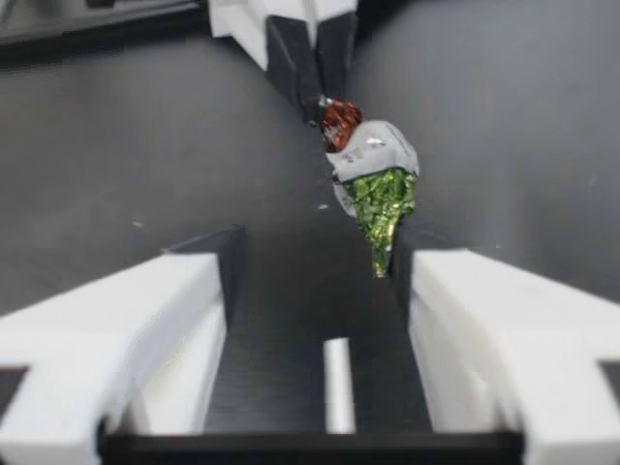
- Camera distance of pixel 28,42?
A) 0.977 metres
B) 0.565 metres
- B)
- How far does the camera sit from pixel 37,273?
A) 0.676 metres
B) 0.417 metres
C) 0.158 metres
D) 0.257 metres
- B)
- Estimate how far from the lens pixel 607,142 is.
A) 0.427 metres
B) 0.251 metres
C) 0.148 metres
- A)
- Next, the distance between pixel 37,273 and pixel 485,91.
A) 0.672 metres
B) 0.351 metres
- B)
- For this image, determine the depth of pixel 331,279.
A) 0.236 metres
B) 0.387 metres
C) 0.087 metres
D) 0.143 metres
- B)
